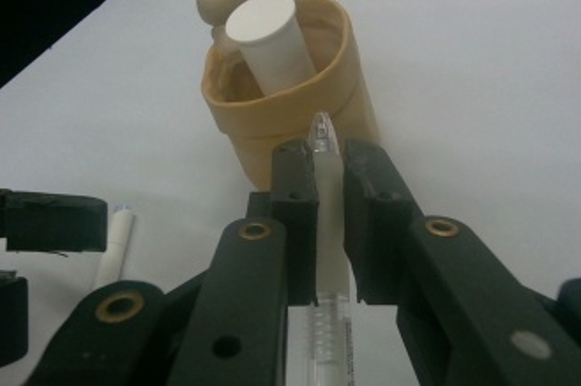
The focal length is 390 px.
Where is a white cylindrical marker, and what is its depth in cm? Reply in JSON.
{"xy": [264, 29], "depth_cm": 13.3}
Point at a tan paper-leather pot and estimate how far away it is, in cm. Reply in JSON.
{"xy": [260, 120], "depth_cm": 14.7}
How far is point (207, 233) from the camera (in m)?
0.210
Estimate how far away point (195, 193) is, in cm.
23.3
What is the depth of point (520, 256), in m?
0.153
